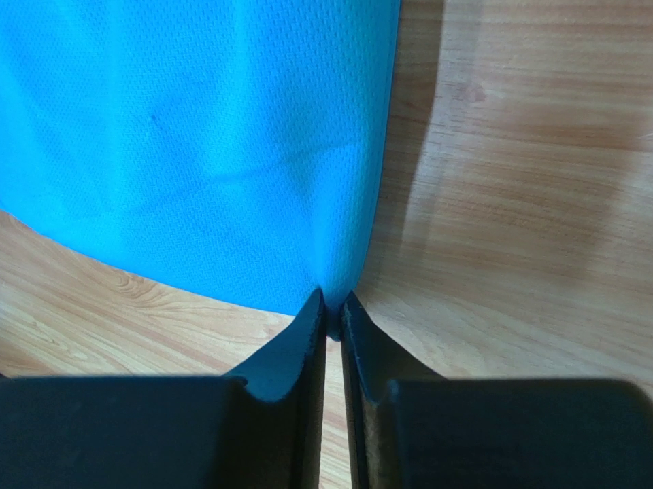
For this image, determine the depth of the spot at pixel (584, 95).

0.095m

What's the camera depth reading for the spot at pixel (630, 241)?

0.103m

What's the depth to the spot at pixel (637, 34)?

0.086m

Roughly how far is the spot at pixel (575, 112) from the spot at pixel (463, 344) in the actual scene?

0.075m

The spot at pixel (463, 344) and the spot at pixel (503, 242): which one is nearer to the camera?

the spot at pixel (503, 242)

